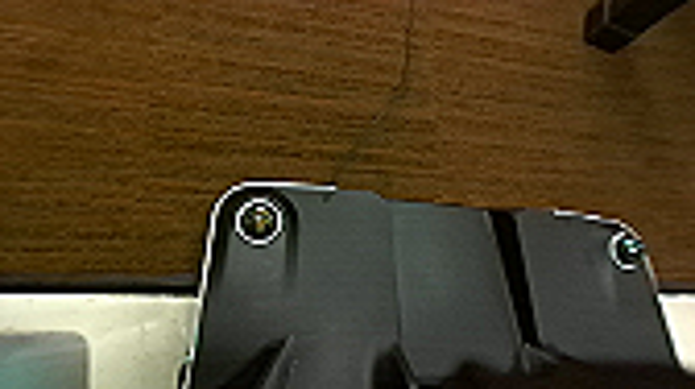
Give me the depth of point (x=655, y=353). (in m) 0.531
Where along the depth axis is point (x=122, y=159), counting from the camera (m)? 0.686
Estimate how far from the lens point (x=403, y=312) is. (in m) 0.478
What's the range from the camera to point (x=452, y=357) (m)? 0.473
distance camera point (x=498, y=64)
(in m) 0.986
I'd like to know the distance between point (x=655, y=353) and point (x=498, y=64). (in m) 0.729
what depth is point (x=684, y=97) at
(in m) 1.123
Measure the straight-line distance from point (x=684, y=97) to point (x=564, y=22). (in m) 0.432
